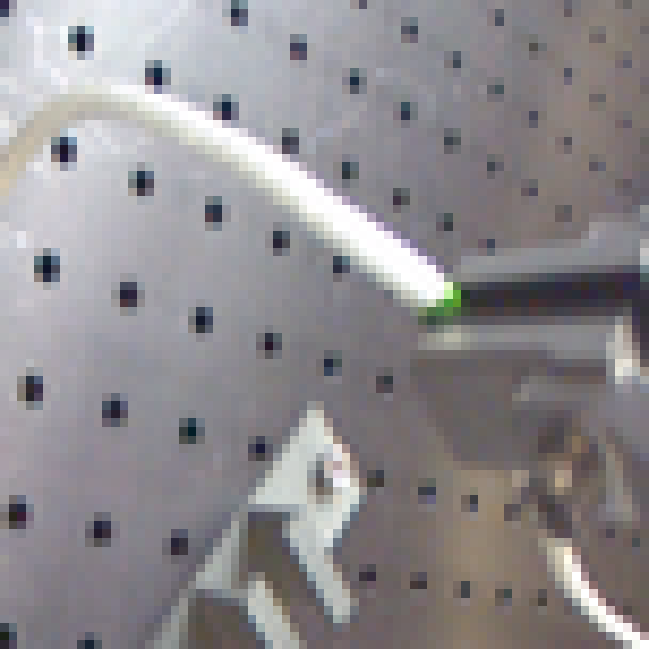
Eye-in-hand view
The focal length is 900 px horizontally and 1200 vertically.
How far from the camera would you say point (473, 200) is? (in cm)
~34.2 centimetres.

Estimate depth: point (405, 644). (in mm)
~309 millimetres.

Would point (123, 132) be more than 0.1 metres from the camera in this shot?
Yes.

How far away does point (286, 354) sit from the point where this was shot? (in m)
~0.280 metres.

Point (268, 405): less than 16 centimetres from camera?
No.

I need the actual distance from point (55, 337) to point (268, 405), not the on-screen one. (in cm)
~7.2 centimetres.

